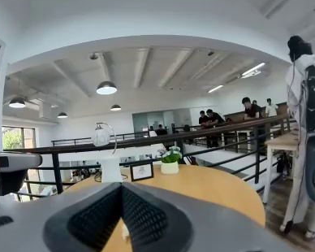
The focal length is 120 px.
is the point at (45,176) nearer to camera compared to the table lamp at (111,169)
no

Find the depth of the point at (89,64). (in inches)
127.2

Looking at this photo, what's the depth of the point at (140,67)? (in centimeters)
433.5

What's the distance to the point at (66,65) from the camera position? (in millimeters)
2840

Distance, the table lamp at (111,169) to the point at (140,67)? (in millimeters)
4617

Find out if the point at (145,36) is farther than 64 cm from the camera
yes

